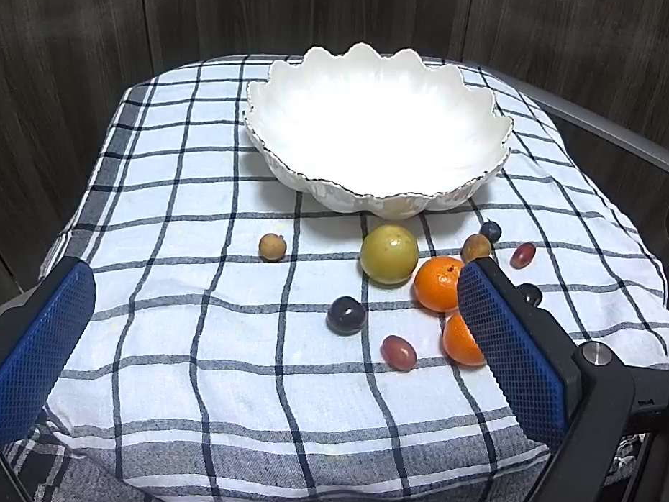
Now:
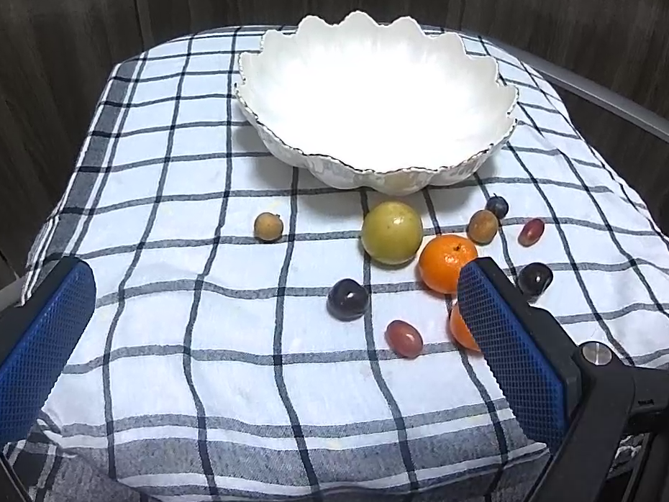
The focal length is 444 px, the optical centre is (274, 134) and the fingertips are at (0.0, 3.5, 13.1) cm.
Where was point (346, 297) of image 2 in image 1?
[344, 313]
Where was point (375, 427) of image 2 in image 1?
[370, 435]
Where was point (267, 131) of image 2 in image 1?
[273, 156]
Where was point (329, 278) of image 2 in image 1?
[328, 296]
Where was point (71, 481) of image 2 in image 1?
[79, 480]
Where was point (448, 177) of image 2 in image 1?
[443, 202]
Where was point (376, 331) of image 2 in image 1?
[372, 345]
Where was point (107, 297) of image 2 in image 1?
[118, 309]
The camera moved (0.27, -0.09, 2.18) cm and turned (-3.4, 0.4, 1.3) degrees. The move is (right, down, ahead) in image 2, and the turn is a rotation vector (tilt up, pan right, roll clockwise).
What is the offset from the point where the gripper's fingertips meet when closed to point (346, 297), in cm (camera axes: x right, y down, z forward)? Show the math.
In image 1: (344, 313)
Lens distortion: too large to triangulate
Depth ≈ 28.2 cm
Right of the camera ≈ 4.9 cm
Down from the camera ≈ 10.9 cm
From the fingertips = (right, down, depth) - fingertips = (4.9, 10.9, 28.2) - (0.0, 3.5, 13.1) = (4.9, 7.4, 15.1) cm
Is that point where the fingertips would close? no
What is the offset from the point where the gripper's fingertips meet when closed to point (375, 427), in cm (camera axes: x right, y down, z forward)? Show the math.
In image 1: (370, 435)
Lens distortion: too large to triangulate
Depth ≈ 22.1 cm
Right of the camera ≈ 6.1 cm
Down from the camera ≈ 17.8 cm
From the fingertips = (right, down, depth) - fingertips = (6.1, 17.8, 22.1) - (0.0, 3.5, 13.1) = (6.1, 14.3, 9.0) cm
Is that point where the fingertips would close? no
